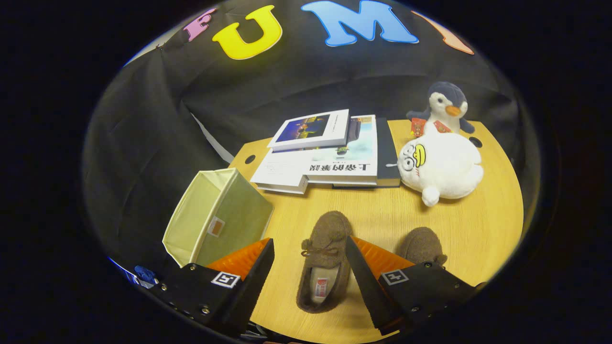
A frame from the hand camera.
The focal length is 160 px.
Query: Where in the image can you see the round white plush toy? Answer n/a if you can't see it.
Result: (442, 165)
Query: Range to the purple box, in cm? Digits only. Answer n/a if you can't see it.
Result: n/a
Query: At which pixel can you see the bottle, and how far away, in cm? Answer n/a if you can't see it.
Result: n/a
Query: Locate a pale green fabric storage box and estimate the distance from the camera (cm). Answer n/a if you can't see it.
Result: (217, 217), 24.4 centimeters
